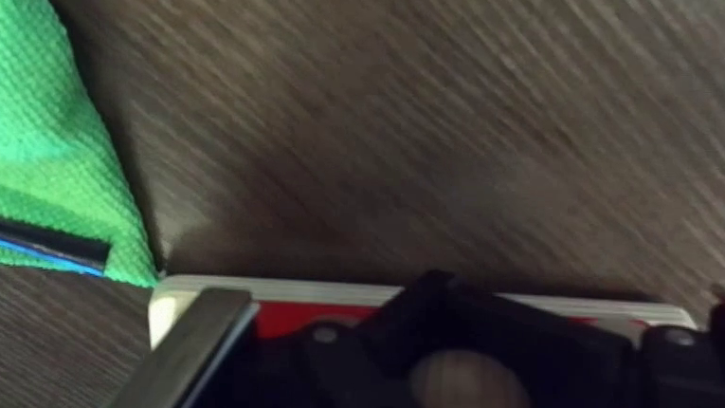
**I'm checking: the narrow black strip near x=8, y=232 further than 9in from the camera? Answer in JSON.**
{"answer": false}

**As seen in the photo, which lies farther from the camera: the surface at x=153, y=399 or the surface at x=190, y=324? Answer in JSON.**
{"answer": "surface at x=190, y=324"}

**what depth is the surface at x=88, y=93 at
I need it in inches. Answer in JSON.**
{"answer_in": 6.7}

